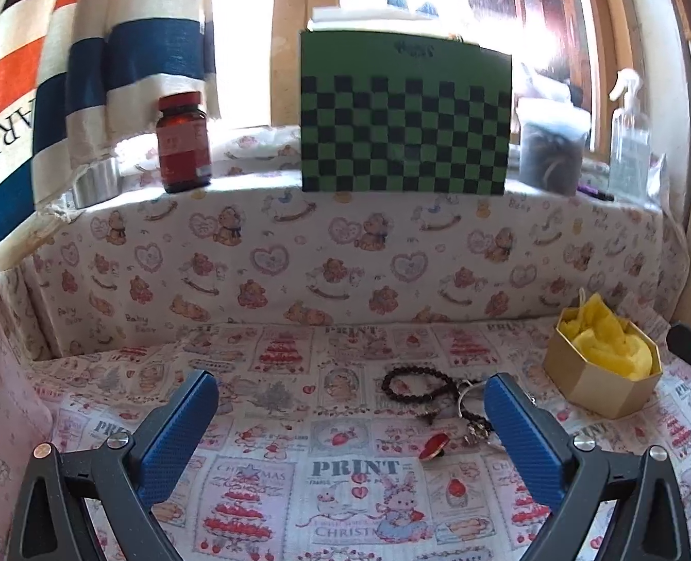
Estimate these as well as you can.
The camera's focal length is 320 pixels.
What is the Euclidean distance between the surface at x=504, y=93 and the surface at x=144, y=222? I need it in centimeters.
34.5 cm.
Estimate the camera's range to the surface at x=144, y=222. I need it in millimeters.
262 mm.
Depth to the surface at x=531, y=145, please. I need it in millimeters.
291 mm.
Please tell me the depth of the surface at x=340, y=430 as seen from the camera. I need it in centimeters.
19.7 cm.
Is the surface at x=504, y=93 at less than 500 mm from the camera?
Yes.
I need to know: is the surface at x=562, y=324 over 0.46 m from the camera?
No.
